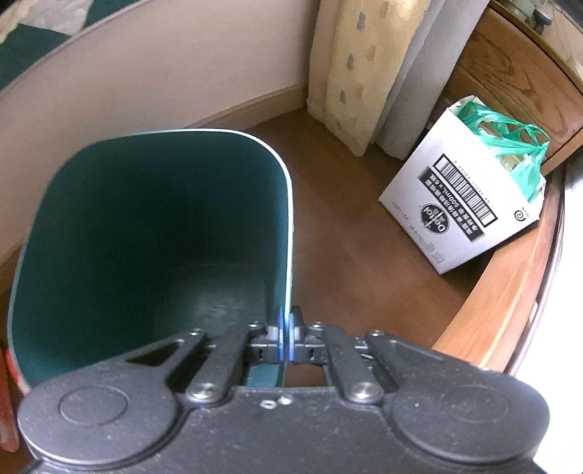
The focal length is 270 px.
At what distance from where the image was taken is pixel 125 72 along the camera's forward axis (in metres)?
0.296

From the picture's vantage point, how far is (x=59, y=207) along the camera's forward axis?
0.562 feet

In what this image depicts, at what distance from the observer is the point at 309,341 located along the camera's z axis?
0.317 feet

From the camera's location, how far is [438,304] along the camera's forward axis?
496mm

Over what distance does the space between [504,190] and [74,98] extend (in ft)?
2.148

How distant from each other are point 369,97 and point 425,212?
24.4 centimetres

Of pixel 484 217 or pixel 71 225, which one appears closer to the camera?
pixel 71 225

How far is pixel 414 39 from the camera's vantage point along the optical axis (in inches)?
11.99

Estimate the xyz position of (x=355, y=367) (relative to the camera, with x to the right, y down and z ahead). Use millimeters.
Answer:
(20, 32, 67)

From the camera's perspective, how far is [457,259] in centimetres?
45.1

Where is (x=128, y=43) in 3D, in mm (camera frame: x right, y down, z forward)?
(-221, -293, 255)

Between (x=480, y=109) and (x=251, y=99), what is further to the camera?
(x=251, y=99)

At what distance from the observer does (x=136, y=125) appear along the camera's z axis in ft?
1.307

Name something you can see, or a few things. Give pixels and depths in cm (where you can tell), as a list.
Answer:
- white cardboard box (463, 208): 38.2 cm
- green plastic bag (510, 145)
- wooden ledge (510, 291): 23.2 cm

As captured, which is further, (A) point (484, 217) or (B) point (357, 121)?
(B) point (357, 121)

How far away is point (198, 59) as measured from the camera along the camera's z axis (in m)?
0.362

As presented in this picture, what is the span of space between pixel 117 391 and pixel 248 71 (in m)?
0.558

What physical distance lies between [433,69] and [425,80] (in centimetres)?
3.0
